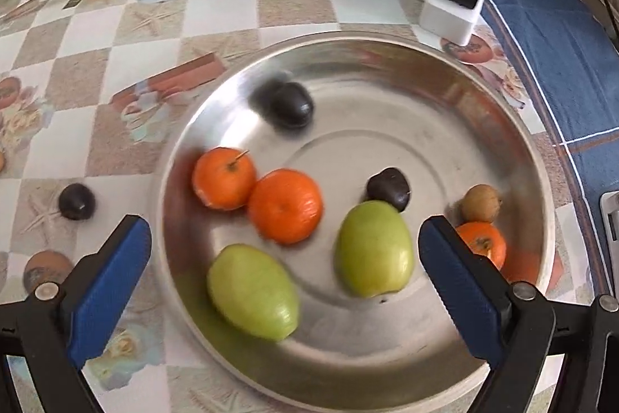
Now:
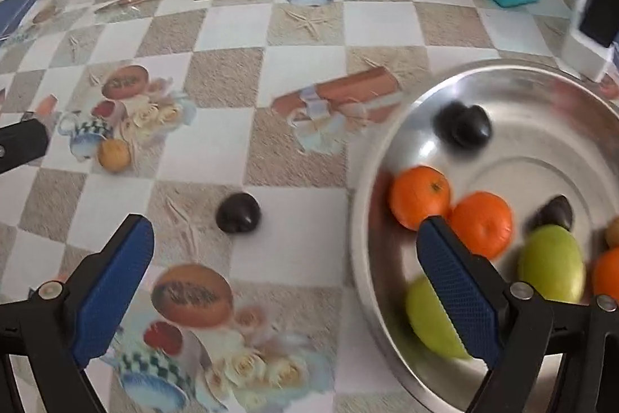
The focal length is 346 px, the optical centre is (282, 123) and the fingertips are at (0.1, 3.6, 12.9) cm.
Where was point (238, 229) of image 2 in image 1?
[77, 216]
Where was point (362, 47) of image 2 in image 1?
[196, 37]
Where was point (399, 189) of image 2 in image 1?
[197, 172]
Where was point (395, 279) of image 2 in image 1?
[200, 259]
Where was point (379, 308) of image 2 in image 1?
[176, 288]
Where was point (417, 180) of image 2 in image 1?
[212, 162]
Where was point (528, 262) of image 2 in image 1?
[341, 241]
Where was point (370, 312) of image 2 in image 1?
[166, 291]
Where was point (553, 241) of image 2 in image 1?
[364, 219]
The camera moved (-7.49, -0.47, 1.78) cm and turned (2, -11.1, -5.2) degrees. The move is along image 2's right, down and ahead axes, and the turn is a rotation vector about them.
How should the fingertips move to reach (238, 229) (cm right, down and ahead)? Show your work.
Same point in image 1: (77, 216)
Lens distortion: too large to triangulate
Depth by eye ≈ 18.9 cm
Right of the camera ≈ -2.5 cm
Down from the camera ≈ 6.0 cm
From the fingertips = (right, down, depth) - fingertips = (-2.5, 6.0, 18.9) - (0.1, 3.6, 12.9) = (-2.6, 2.4, 6.0) cm
Between the fingers? no
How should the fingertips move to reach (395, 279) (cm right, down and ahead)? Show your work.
Same point in image 1: (200, 259)
Lens distortion: too large to triangulate
Depth by eye ≈ 16.4 cm
Right of the camera ≈ 6.0 cm
Down from the camera ≈ 8.3 cm
From the fingertips = (right, down, depth) - fingertips = (6.0, 8.3, 16.4) - (0.1, 3.6, 12.9) = (5.9, 4.7, 3.5) cm
Between the fingers? no
